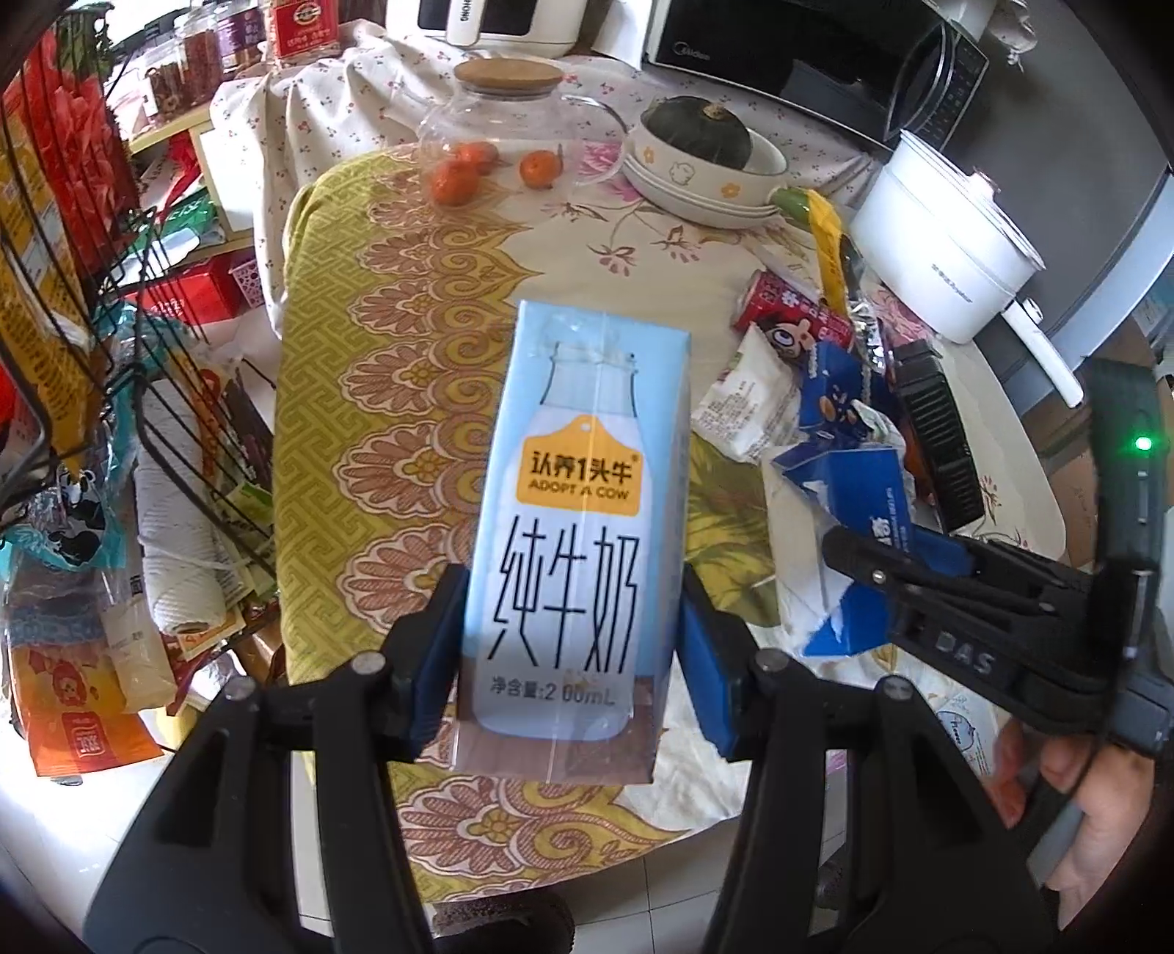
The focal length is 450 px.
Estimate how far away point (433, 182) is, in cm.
31.3
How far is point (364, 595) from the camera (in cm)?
18.8
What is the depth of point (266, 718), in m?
0.060
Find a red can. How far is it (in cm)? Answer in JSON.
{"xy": [792, 323], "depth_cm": 27.1}
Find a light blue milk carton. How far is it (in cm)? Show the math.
Location: (580, 534)
Opposite edges: (478, 533), (682, 559)
Span in the image = √((682 - 478)² + (559 - 533)²) = 206 px
True span ≈ 4.6 cm
Depth = focal length × true span / span in the image = 450 × 4.6 / 206 = 10.0 cm
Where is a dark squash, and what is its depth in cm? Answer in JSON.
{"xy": [695, 124], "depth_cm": 29.5}
